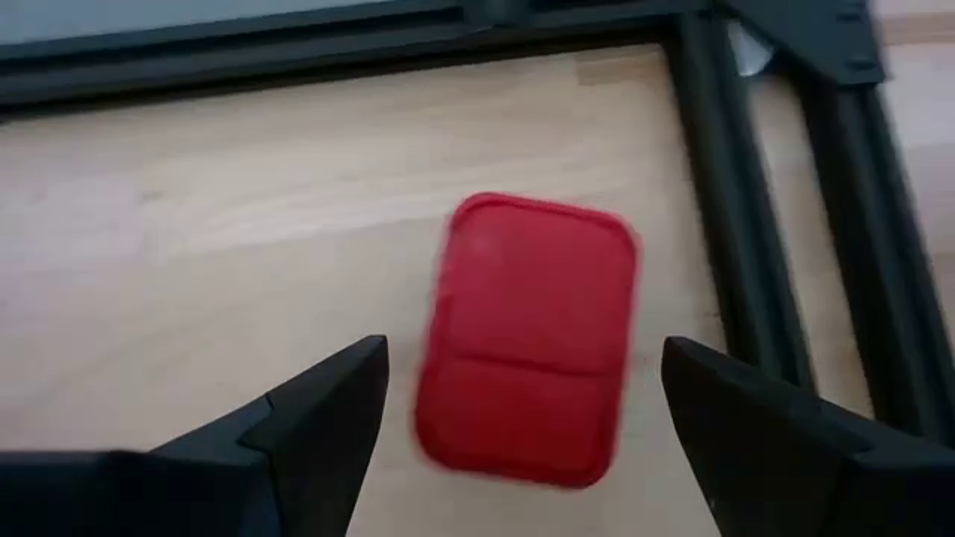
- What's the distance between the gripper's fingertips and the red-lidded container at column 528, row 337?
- I estimate 0.4 centimetres.
